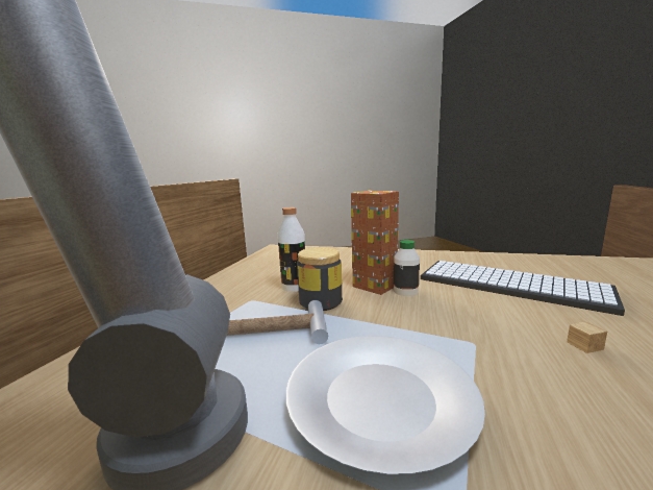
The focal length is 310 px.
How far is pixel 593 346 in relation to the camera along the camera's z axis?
445 millimetres

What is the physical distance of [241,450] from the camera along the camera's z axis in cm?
31.4

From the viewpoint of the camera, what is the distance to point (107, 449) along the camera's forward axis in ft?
0.916

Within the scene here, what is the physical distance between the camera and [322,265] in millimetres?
586

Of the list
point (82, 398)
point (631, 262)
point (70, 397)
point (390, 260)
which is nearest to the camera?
point (82, 398)

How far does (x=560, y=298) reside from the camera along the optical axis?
1.941ft

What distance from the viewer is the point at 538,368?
0.418 metres

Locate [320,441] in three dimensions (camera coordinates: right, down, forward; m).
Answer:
(-0.006, 0.187, 0.299)

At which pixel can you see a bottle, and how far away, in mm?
[406,269], 648 mm

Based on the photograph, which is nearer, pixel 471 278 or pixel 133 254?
pixel 133 254

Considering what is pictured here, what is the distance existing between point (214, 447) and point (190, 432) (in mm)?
29

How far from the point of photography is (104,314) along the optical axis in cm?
25.7

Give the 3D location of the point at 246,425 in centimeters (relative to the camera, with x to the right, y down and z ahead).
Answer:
(-8.5, 19.3, 33.6)

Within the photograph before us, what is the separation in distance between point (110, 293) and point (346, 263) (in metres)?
0.690

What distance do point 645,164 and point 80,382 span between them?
295.0cm

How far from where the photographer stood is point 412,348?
1.460 feet

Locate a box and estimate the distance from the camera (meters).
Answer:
[374,239], 0.654 meters

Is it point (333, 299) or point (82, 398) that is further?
point (333, 299)

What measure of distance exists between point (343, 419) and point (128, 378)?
215 mm

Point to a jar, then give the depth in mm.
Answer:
(320,277), 586 mm
